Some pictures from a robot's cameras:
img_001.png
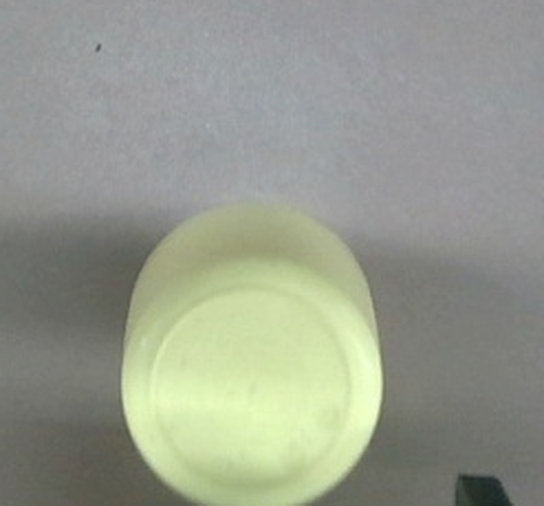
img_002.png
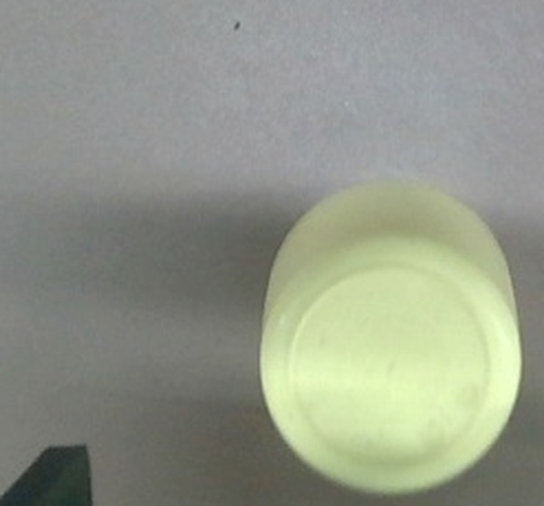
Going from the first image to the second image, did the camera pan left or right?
Left

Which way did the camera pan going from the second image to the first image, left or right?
Right

